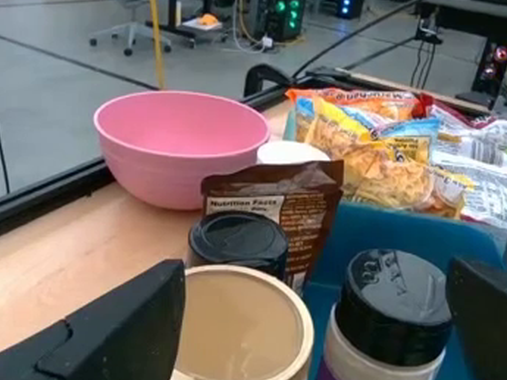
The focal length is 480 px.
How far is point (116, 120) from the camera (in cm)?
43.1
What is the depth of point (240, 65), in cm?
422.3
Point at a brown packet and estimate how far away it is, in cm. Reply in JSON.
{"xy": [291, 192], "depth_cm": 24.9}
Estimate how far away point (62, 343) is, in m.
0.066
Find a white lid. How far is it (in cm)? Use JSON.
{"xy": [272, 149], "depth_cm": 28.9}
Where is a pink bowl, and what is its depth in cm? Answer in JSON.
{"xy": [181, 137], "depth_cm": 47.5}
